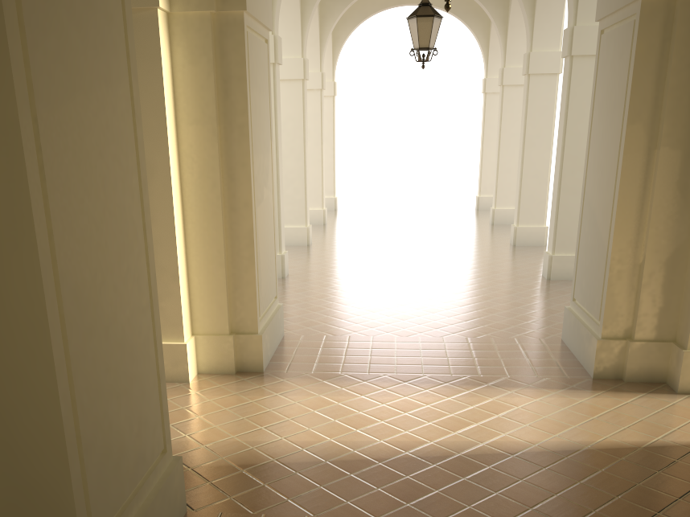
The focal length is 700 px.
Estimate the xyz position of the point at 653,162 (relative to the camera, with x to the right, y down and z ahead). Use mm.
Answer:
(2927, -890, 7036)

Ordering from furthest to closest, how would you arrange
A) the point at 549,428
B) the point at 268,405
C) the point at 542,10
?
the point at 542,10 > the point at 268,405 > the point at 549,428

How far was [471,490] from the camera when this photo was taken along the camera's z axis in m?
4.95

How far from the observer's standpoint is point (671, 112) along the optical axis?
6857mm

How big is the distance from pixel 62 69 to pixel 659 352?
20.4ft

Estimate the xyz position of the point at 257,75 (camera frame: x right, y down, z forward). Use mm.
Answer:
(-917, -1874, 7732)

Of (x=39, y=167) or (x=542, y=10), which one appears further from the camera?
(x=542, y=10)

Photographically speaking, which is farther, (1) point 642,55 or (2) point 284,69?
(2) point 284,69

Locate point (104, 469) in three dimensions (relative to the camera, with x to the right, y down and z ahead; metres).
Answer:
(-1.23, 1.07, 3.45)

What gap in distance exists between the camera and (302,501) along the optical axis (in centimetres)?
480

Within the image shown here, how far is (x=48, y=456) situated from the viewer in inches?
120

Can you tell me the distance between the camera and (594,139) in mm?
8080

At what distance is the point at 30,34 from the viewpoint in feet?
9.65

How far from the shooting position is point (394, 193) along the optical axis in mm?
30534

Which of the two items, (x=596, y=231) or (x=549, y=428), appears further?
(x=596, y=231)

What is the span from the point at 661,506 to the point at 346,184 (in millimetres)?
31825

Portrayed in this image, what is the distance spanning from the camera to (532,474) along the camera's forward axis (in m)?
5.21

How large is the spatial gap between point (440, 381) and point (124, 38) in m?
4.67

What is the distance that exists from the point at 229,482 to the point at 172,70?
408 centimetres

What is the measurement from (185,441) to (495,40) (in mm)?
19646

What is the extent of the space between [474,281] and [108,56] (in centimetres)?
937

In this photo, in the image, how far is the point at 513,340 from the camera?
8.78 meters

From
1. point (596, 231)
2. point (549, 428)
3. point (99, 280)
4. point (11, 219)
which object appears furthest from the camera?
point (596, 231)
